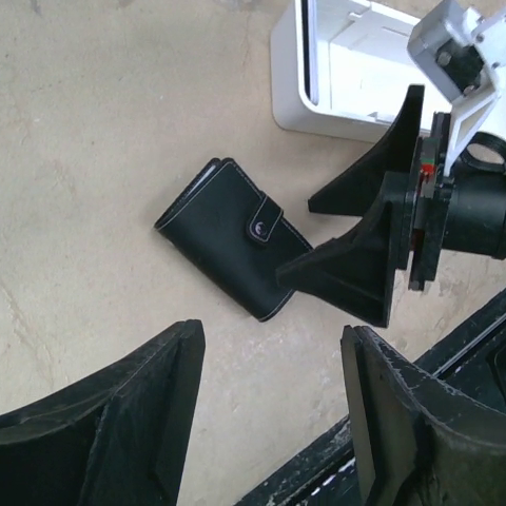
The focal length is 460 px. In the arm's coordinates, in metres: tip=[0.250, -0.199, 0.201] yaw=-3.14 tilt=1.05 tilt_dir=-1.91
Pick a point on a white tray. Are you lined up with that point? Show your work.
White tray: at (290, 79)
Spot straight below the gripper: (144, 317)
Error right in the image ≈ 0.085 m
Error up in the image ≈ 0.174 m
Image right, in the arm's axes = (cos(yaw), sin(yaw)) = (cos(-3.14), sin(-3.14)) = (-1.000, -0.002)
Image up, in the arm's axes = (-sin(yaw), cos(yaw)) = (0.002, -1.000)
Move = error right * image right + error up * image up = 0.085 * (-1.000, -0.002) + 0.174 * (0.002, -1.000) = (-0.085, -0.174) m
Goal = tip + move = (0.250, -0.199) + (-0.085, -0.174) = (0.165, -0.373) m
Distance to move = sqrt((-0.085)^2 + (-0.174)^2) = 0.194 m
Lined up (within 0.02 m)? 0.194 >= 0.02, so no
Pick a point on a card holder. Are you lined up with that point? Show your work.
Card holder: at (226, 237)
Spot straight below the gripper: (144, 317)
Error right in the image ≈ 0.046 m
Error up in the image ≈ 0.056 m
Image right, in the arm's axes = (cos(yaw), sin(yaw)) = (cos(-3.14), sin(-3.14)) = (-1.000, -0.002)
Image up, in the arm's axes = (-sin(yaw), cos(yaw)) = (0.002, -1.000)
Move = error right * image right + error up * image up = 0.046 * (-1.000, -0.002) + 0.056 * (0.002, -1.000) = (-0.046, -0.056) m
Goal = tip + move = (0.250, -0.199) + (-0.046, -0.056) = (0.204, -0.255) m
Distance to move = sqrt((-0.046)^2 + (-0.056)^2) = 0.072 m
Lined up (within 0.02 m)? 0.072 >= 0.02, so no
